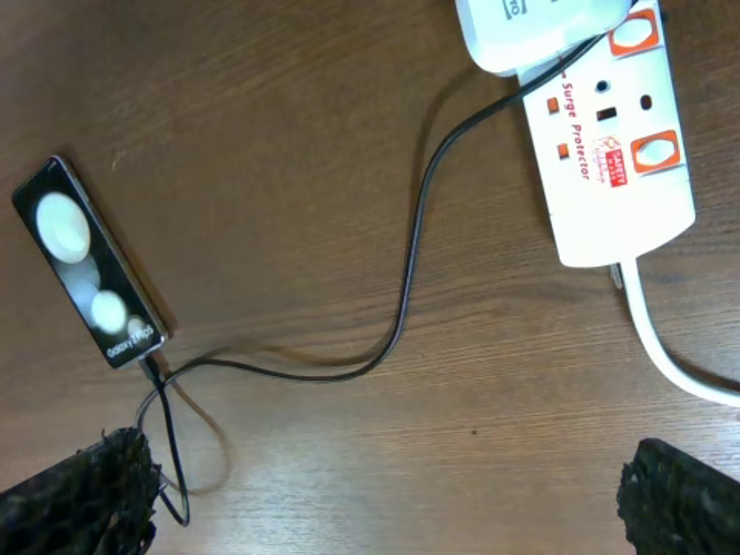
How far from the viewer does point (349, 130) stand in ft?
1.00

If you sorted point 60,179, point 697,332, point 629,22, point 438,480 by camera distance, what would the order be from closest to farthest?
point 629,22
point 697,332
point 438,480
point 60,179

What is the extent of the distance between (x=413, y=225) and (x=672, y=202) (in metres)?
0.14

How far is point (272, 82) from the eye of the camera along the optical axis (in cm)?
31.6

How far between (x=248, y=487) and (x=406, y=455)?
0.490 feet

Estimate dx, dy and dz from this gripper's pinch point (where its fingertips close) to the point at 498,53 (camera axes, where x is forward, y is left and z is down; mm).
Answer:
(117, -51, -131)

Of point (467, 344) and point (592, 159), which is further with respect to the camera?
point (467, 344)

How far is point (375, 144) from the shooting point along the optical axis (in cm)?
30.1

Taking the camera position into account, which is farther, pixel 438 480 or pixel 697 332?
pixel 438 480

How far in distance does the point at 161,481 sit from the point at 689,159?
47.4cm

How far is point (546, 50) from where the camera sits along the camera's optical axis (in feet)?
0.68

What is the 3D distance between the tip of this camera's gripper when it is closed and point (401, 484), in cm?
28.8

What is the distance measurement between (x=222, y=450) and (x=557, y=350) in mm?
281

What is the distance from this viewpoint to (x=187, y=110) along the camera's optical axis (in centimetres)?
34.4

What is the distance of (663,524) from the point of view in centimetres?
8.1

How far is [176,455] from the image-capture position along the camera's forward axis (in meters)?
0.44

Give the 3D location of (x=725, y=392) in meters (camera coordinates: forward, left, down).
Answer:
(0.260, -0.193, 0.062)

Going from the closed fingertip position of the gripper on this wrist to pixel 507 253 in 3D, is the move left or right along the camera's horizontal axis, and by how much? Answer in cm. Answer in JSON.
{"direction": "right", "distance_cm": 7.6}

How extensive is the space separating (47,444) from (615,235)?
545 millimetres

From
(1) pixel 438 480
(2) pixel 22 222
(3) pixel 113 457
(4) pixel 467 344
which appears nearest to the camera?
(3) pixel 113 457

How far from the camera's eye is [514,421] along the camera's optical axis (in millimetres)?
313

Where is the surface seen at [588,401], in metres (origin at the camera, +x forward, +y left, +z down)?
(0.292, -0.130, 0.074)

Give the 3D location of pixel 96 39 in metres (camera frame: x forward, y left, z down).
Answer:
(0.358, 0.192, -0.167)

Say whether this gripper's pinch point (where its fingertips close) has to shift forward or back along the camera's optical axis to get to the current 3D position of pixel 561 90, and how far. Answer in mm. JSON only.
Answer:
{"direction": "forward", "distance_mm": 137}

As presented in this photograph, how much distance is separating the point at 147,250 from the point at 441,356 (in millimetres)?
238

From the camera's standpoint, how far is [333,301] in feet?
1.11

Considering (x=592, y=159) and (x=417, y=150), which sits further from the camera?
(x=417, y=150)
